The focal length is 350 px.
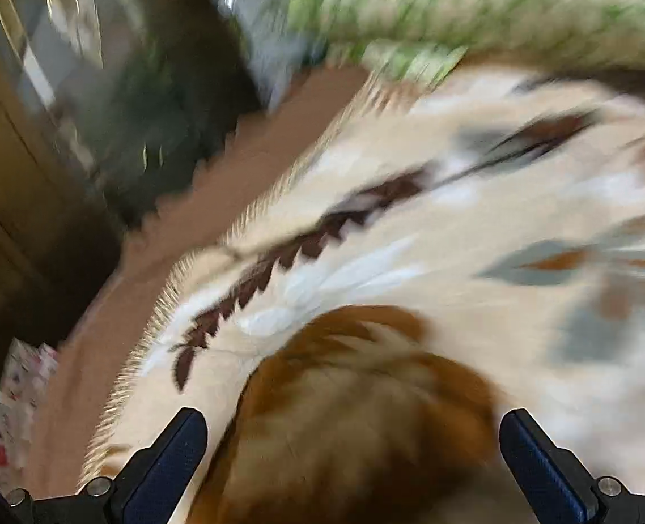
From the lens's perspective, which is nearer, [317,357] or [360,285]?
[317,357]

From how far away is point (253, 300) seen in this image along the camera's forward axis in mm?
222

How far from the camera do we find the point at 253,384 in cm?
16.0

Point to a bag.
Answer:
(16, 396)

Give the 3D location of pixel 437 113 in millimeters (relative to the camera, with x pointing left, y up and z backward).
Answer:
(-118, 164, -337)

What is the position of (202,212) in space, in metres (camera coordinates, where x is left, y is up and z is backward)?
(0.117, 0.050, -0.325)

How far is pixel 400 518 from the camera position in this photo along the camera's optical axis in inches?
3.97

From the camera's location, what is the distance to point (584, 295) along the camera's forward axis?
5.86 inches

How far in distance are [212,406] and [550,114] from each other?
37.6 cm

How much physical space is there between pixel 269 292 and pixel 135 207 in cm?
60.4

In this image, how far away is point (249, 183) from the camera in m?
0.337

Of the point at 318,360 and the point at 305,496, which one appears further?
the point at 318,360

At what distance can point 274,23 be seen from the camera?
2.036ft

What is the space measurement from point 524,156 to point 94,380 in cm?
38.7

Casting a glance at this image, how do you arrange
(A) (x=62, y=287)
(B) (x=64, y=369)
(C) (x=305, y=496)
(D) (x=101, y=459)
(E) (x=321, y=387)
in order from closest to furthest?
(C) (x=305, y=496), (E) (x=321, y=387), (D) (x=101, y=459), (B) (x=64, y=369), (A) (x=62, y=287)

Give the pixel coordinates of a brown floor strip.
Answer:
[220,198]

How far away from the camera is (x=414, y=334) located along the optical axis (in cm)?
15.6

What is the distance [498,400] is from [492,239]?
0.107 m

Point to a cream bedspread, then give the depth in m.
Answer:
(412, 272), 0.195 m

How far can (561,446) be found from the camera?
3.94 inches
